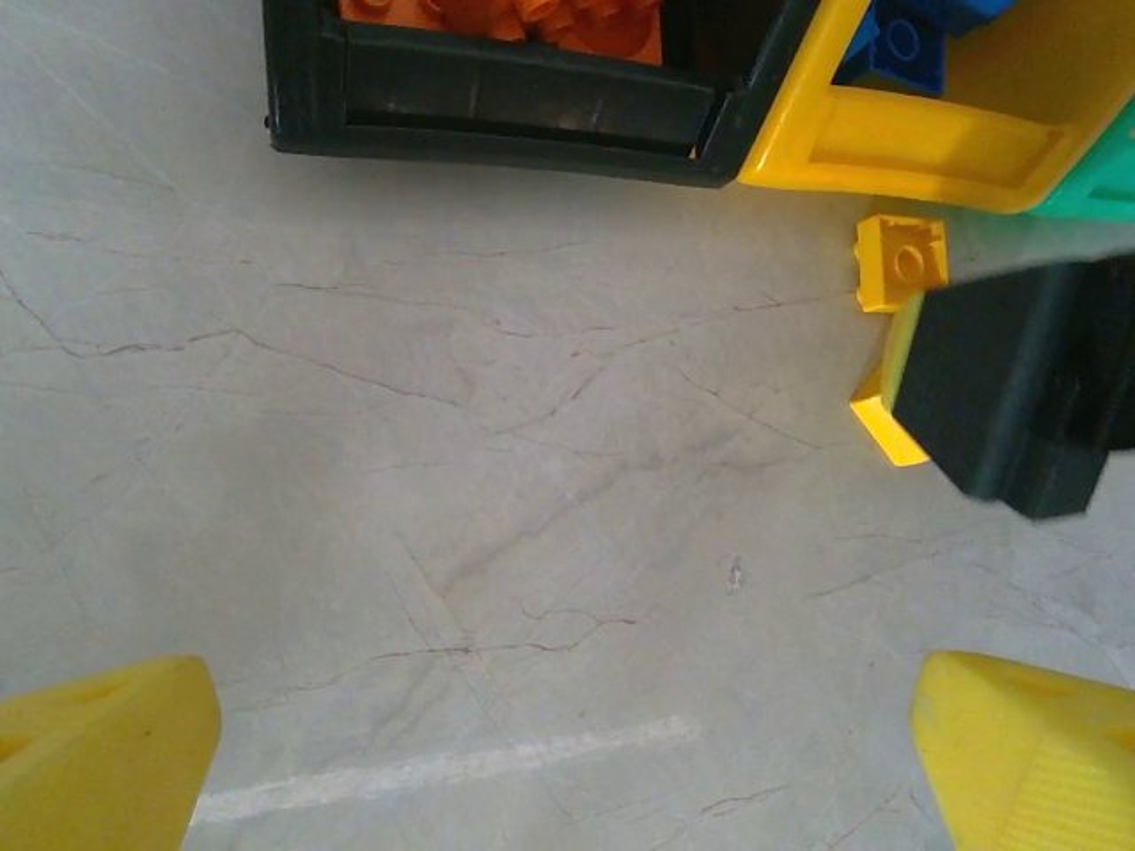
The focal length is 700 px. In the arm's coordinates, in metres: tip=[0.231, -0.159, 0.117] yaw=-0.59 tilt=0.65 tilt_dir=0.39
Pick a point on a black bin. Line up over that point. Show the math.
Black bin: at (497, 107)
Where the gripper would land: (410, 586)
Error right in the picture ≈ 0.011 m
Error up in the picture ≈ 0.115 m
Picture right, in the arm's axes = (cos(yaw), sin(yaw)) = (cos(-0.59), sin(-0.59)) = (0.831, -0.556)
Picture up, in the arm's axes = (-sin(yaw), cos(yaw)) = (0.556, 0.831)
Move = error right · picture right + error up · picture up = 0.011 · (0.831, -0.556) + 0.115 · (0.556, 0.831) = (0.073, 0.089) m
Target = tip + move = (0.231, -0.159) + (0.073, 0.089) = (0.304, -0.070) m
Distance to move = √(0.073² + 0.089²) = 0.115 m
Lined up to begin with (within 0.02 m)? 0.115 ≥ 0.02, so no
